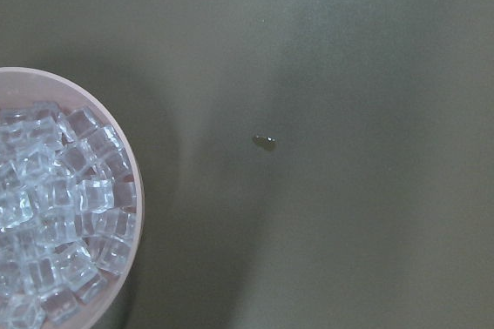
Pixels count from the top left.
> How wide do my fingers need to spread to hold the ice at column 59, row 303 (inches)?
0.9 in.
